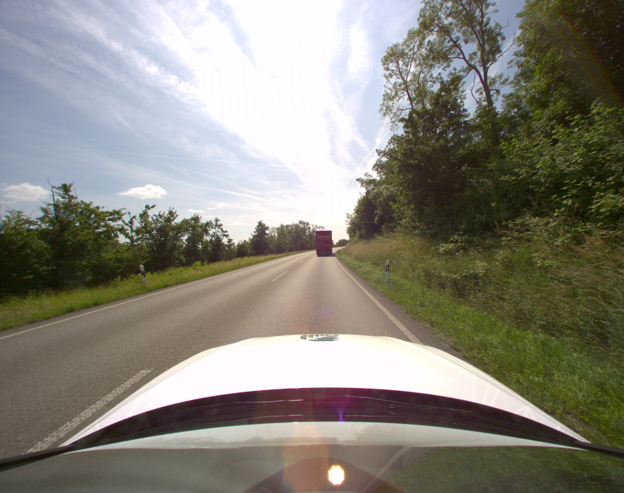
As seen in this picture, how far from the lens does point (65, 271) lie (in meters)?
17.3

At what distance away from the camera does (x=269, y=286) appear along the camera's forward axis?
9182 mm

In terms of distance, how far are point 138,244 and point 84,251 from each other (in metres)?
7.65

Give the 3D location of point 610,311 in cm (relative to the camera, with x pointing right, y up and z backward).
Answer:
(461, -99, -355)

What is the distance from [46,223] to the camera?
20233 millimetres

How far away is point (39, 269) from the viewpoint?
15.2 metres

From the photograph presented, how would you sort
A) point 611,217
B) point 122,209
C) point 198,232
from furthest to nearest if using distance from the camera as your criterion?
1. point 198,232
2. point 122,209
3. point 611,217

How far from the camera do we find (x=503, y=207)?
8.18 meters

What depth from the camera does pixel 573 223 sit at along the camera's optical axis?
6008mm

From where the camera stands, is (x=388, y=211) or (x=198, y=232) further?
(x=198, y=232)

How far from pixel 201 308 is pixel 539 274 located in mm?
7909

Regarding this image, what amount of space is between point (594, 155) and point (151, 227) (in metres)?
34.9

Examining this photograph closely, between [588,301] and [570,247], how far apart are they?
6.90 feet

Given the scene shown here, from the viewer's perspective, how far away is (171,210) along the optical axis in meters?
31.3

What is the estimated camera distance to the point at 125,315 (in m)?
5.69

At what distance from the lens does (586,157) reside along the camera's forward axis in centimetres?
597

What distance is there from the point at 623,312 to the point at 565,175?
5169mm

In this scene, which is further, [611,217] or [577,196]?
[577,196]

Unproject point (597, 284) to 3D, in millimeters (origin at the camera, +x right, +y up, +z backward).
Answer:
(4819, -639, -3885)

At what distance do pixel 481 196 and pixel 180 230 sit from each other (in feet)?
112

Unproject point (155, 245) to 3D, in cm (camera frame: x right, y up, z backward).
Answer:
(-1861, 8, -2842)

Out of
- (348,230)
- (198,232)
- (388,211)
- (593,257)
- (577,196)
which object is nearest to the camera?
(593,257)

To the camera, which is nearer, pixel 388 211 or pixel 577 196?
pixel 577 196
